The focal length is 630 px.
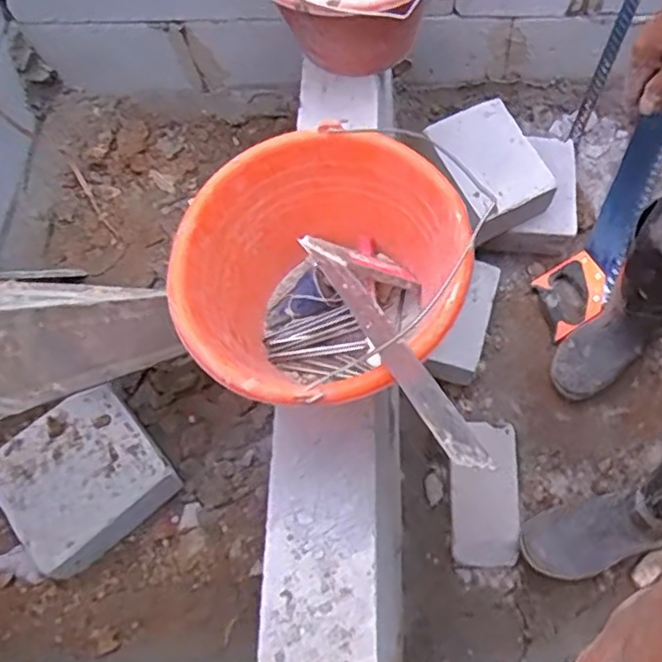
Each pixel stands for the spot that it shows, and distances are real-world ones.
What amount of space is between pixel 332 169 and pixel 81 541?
0.68 metres

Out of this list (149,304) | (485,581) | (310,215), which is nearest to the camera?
(310,215)

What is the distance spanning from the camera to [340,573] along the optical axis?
0.59 m

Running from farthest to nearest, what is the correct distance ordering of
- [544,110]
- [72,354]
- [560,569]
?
[544,110], [560,569], [72,354]

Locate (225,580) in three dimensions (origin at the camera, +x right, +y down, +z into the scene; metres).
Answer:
(-0.144, 0.355, 1.045)

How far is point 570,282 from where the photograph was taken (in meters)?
1.10

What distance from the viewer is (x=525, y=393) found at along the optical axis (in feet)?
3.47

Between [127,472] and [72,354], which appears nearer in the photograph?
[72,354]

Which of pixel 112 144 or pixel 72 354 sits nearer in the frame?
pixel 72 354

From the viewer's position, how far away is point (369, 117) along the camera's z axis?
2.503ft

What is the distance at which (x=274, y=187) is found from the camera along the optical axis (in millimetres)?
597

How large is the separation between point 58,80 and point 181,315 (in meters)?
1.02

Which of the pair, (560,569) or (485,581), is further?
(485,581)

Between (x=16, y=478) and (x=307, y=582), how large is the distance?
2.039 ft

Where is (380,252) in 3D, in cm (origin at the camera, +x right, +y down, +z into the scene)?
(5.5, -8.6, 66.1)

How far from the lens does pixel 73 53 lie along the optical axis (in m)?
1.24

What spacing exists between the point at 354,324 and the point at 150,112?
94.0 centimetres

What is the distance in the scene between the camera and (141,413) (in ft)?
3.80

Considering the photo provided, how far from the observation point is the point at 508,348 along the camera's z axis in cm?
109.1

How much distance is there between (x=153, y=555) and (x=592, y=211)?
0.95 meters

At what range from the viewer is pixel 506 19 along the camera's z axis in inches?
40.79

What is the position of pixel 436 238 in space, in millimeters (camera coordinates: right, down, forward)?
(96, -85, 554)

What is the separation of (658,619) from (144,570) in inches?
31.97
